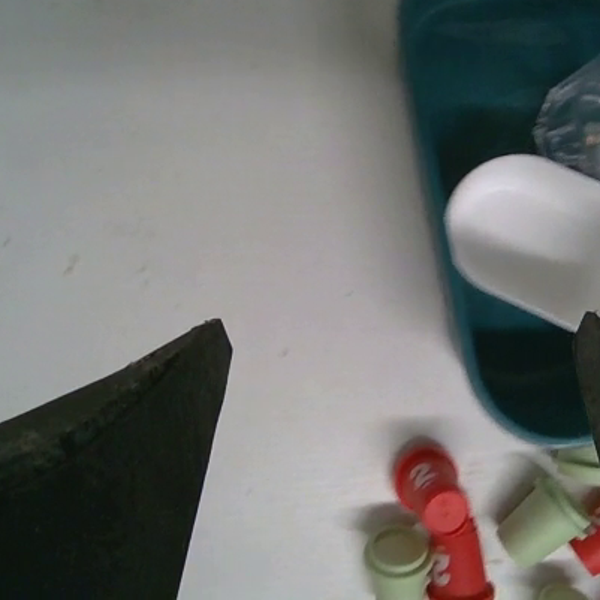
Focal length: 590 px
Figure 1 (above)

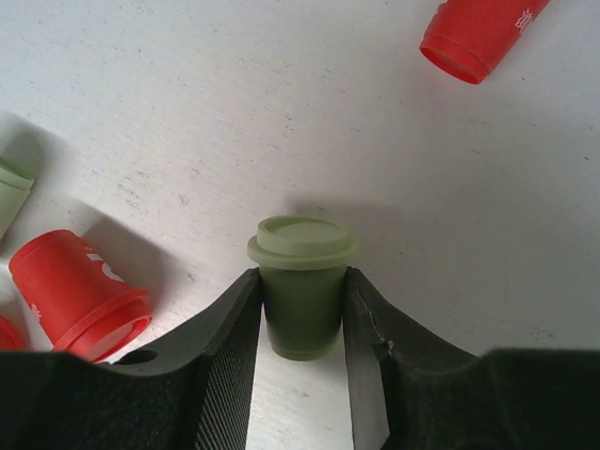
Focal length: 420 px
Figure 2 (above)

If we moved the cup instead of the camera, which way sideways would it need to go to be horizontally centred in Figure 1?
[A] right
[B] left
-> B
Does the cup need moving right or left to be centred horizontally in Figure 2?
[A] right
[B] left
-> A
